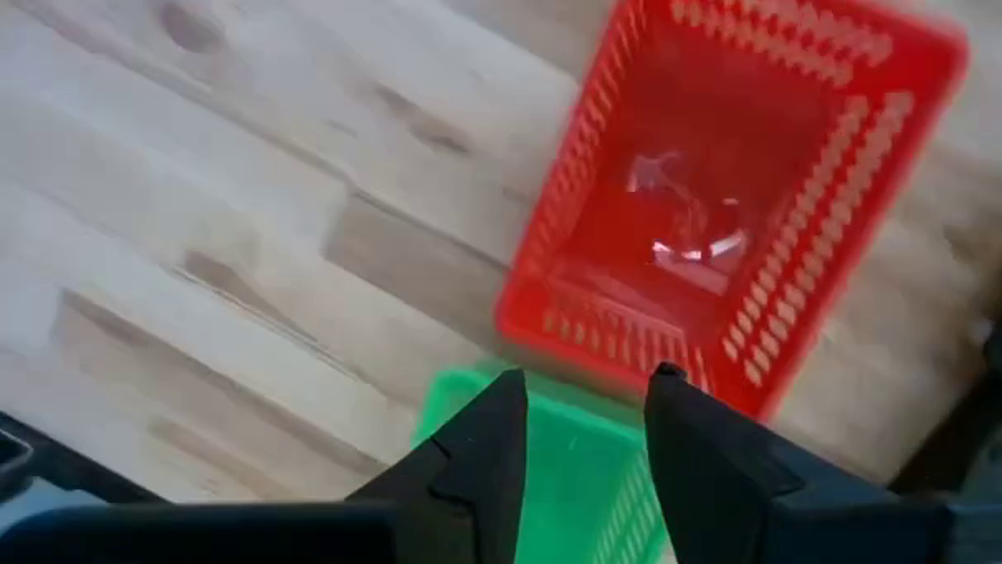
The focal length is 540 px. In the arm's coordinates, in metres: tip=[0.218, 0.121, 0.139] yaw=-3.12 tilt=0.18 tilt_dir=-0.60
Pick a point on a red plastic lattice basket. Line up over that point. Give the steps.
Red plastic lattice basket: at (726, 197)
Where the gripper would land: (611, 261)
Gap right in the image ≈ 0.050 m
Gap up in the image ≈ 0.030 m
Image right, in the arm's axes = (cos(yaw), sin(yaw)) = (cos(-3.12), sin(-3.12)) = (-1.000, -0.022)
Image up, in the arm's axes = (-sin(yaw), cos(yaw)) = (0.022, -1.000)
Move = gap right × image right + gap up × image up = 0.050 × (-1.000, -0.022) + 0.030 × (0.022, -1.000) = (-0.049, -0.031) m
New position = tip + move = (0.218, 0.121) + (-0.049, -0.031) = (0.169, 0.090) m
Distance to move = √((-0.049)² + (-0.031)²) = 0.058 m
Lined up before the move (within 0.02 m)? 0.058 ≥ 0.02, so no
